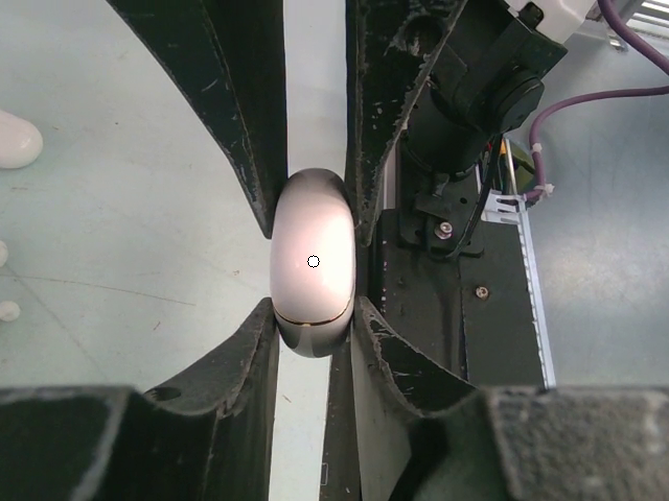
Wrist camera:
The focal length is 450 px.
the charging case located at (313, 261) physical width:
22 mm
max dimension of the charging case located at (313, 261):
54 mm
